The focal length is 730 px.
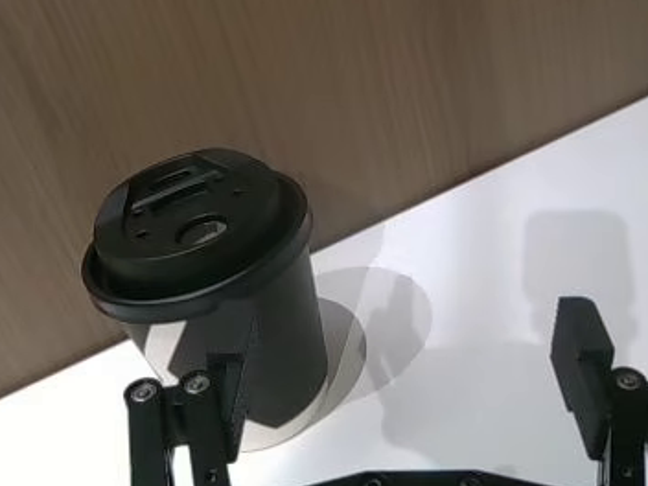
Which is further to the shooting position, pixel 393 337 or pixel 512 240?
pixel 512 240

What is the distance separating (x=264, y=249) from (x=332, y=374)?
9.9 cm

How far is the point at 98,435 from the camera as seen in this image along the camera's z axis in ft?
1.137

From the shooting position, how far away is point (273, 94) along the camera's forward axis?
0.370 metres

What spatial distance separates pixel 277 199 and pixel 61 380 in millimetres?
184

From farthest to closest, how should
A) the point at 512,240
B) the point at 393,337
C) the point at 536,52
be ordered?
1. the point at 536,52
2. the point at 512,240
3. the point at 393,337

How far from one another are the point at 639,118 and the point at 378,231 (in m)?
0.190

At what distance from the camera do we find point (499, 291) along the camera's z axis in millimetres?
353

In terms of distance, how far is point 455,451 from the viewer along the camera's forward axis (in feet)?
0.936

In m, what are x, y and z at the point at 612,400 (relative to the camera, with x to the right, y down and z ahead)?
(0.059, 0.032, 0.149)

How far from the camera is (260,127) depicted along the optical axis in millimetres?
376

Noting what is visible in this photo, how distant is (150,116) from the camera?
351mm

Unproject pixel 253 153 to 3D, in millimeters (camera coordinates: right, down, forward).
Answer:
(-37, -47, 380)

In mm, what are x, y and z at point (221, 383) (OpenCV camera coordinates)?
(-22, 30, 163)

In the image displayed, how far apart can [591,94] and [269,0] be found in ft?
0.757

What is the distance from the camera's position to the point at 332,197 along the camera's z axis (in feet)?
1.354

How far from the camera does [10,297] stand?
1.200ft

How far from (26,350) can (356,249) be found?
17.7 centimetres

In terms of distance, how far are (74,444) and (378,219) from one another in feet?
0.649

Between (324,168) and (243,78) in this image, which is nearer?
(243,78)

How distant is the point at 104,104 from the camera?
0.340 m

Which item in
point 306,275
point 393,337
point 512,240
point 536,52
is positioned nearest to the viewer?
point 306,275

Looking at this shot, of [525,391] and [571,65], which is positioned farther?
[571,65]
